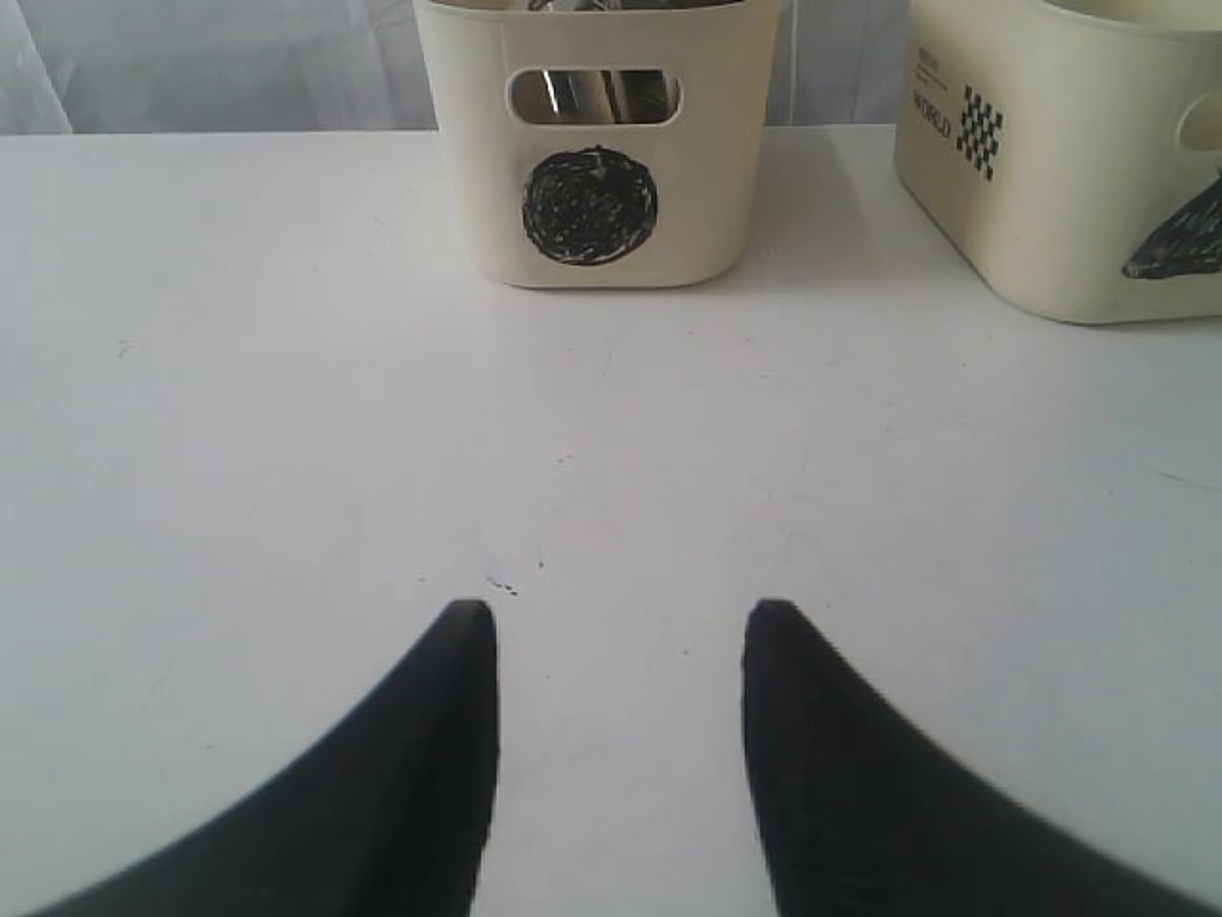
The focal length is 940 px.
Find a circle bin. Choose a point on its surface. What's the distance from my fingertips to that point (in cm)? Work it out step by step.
Where the fingertips would meet: pixel (622, 666), depth ~ 12.0 cm
Circle bin: pixel (594, 146), depth ~ 44.0 cm
Ahead = object depth - fingertip depth = 44.0 - 12.0 = 32.0 cm
Right of the fingertips ~ -0.8 cm
Down from the fingertips ~ -15.8 cm
Straight-line distance = sqrt(ahead**2 + right**2 + down**2) = sqrt(32.0**2 + (-0.8)**2 + (-15.8)**2) = 35.7 cm
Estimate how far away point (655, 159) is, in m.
0.445
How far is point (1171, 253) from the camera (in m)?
0.423
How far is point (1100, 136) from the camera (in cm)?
39.7
